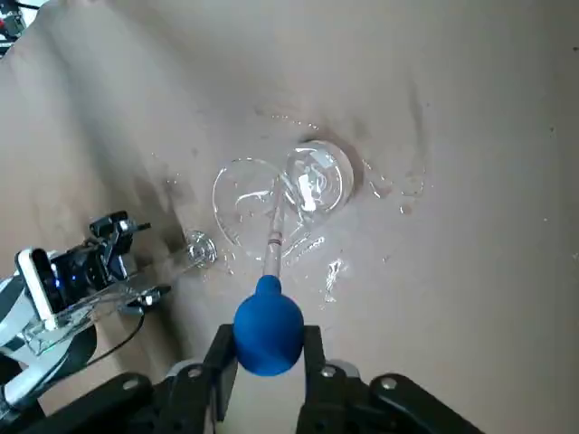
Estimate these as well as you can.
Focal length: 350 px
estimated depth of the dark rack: can't see any dark rack
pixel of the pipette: <267, 325>
